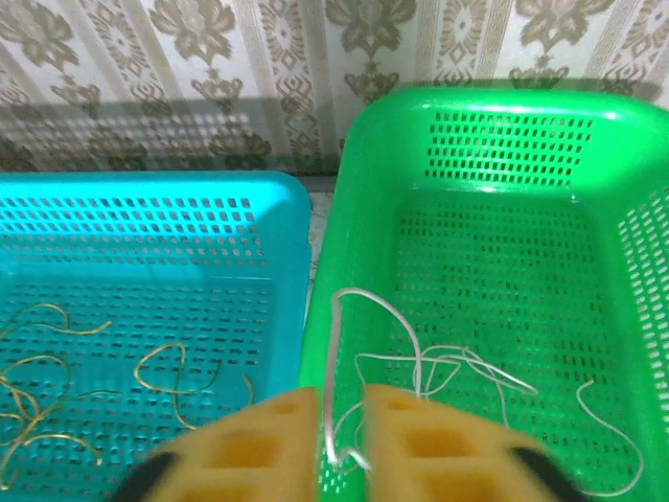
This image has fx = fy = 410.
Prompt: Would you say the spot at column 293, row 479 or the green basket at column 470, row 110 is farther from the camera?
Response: the green basket at column 470, row 110

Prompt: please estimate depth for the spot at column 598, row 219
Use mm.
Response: roughly 366 mm

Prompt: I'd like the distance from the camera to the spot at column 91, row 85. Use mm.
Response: roughly 381 mm

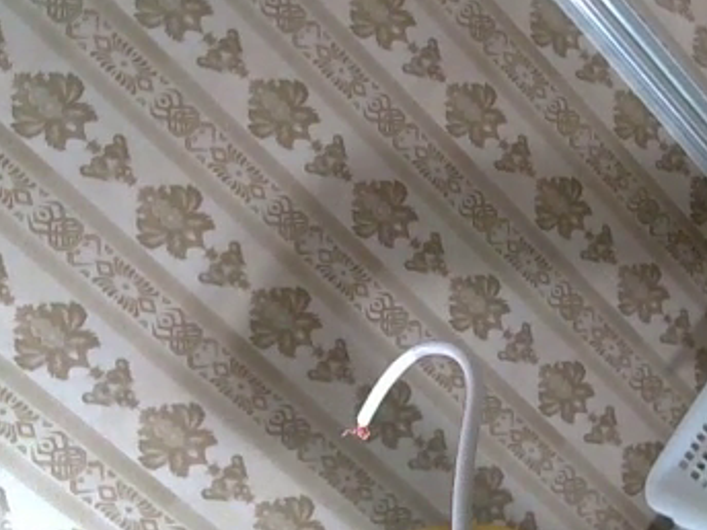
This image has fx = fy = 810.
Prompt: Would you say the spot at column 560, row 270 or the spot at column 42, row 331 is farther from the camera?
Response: the spot at column 560, row 270

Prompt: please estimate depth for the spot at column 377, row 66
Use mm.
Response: roughly 787 mm

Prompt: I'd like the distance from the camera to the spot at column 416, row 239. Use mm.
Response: roughly 792 mm

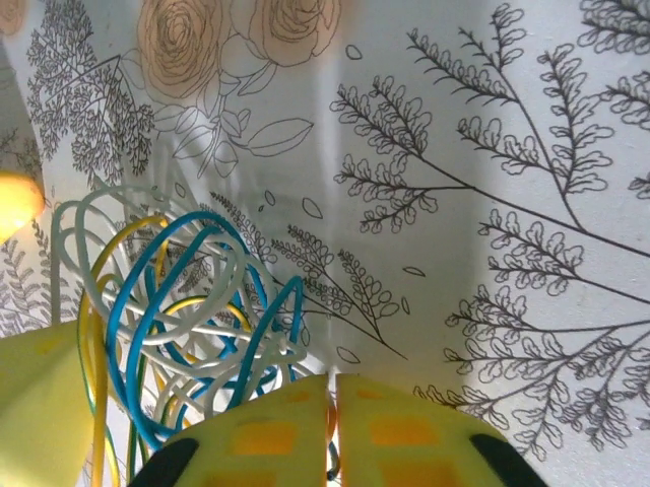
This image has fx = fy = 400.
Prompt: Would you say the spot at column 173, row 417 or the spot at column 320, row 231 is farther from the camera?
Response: the spot at column 173, row 417

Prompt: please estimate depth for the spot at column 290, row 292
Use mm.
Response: roughly 101 mm

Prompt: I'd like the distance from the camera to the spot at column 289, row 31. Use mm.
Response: roughly 97 mm

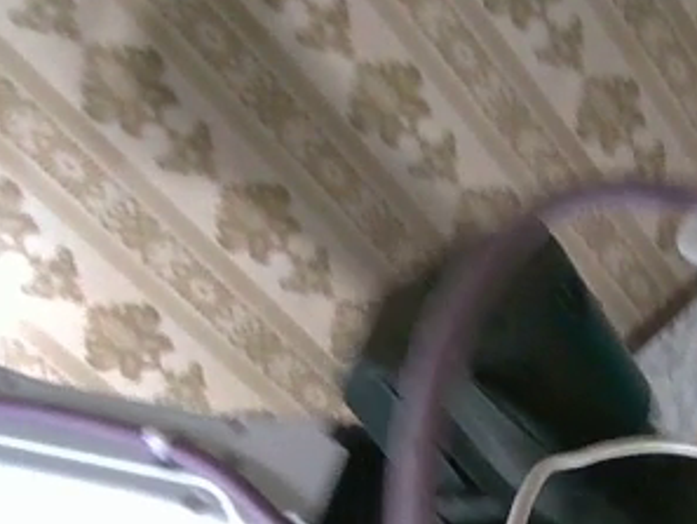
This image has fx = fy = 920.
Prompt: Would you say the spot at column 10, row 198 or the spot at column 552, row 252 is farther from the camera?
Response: the spot at column 10, row 198

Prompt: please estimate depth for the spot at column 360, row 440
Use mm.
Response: roughly 316 mm

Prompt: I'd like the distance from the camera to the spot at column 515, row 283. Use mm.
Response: roughly 227 mm

